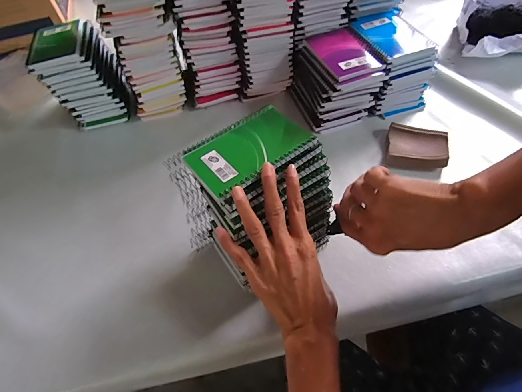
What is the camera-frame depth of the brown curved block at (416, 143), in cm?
49.1
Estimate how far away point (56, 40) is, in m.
0.52
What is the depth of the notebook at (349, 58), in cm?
50.4
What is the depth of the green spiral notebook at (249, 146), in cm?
34.8
